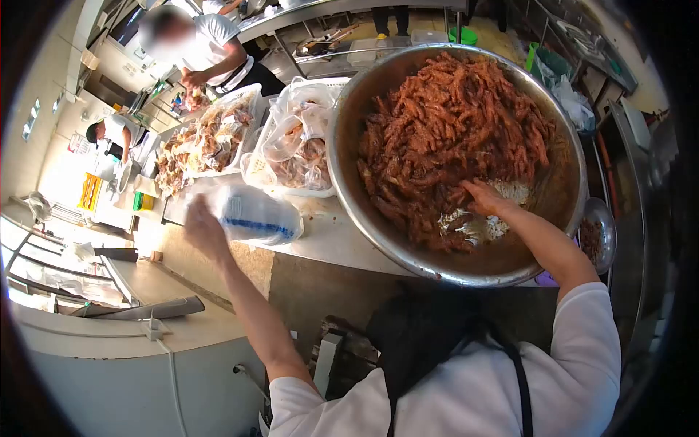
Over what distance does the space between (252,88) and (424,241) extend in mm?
908

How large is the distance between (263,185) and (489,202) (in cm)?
61.2

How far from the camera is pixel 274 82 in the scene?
1144mm

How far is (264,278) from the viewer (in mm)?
1643

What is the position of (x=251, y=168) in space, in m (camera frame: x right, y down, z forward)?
(-0.303, -0.147, 0.700)

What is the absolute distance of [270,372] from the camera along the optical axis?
0.311 meters

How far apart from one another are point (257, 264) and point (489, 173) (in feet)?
5.590

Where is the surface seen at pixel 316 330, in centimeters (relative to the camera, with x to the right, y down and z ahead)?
(-17.4, 80.4, 136.3)

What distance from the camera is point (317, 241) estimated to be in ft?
2.270

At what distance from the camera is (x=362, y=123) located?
606 millimetres

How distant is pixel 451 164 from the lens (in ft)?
1.710

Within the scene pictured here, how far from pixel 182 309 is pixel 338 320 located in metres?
0.938

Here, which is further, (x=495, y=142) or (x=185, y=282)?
(x=185, y=282)

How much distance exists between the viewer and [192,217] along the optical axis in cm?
34.3

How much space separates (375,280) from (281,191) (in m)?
0.985

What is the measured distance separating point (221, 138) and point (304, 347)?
4.506 ft

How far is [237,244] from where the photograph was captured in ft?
6.112

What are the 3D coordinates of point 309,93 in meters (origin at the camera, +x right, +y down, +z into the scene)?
(-0.104, -0.380, 0.640)

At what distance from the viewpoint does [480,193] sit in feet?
1.506
